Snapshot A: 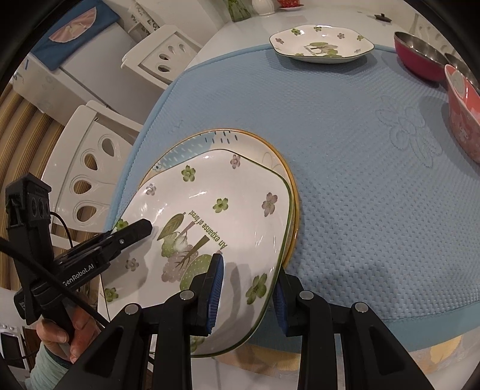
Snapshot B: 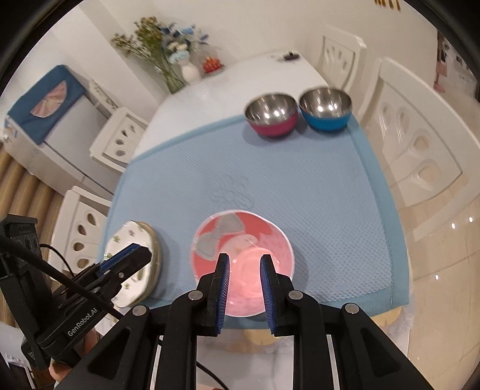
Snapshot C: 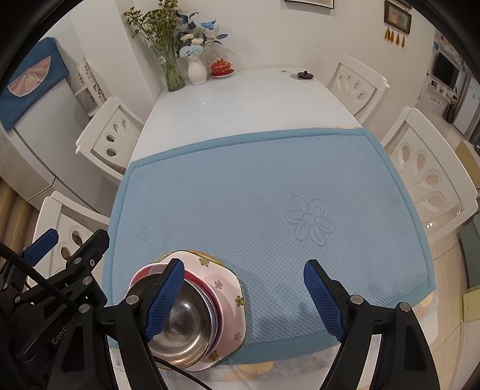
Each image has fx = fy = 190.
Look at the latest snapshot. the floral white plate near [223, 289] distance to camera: 10.3 in
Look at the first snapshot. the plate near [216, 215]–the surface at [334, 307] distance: 4.6 in
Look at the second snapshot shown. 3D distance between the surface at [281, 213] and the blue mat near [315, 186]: 3.1 in
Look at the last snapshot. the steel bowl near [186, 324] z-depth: 6.9 in
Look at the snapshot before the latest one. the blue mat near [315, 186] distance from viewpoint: 11.8 in
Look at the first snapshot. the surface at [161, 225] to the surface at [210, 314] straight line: 4.9 in
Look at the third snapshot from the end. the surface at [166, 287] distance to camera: 5.9 in
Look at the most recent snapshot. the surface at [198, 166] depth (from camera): 16.4 in
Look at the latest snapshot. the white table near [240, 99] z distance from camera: 22.7 in
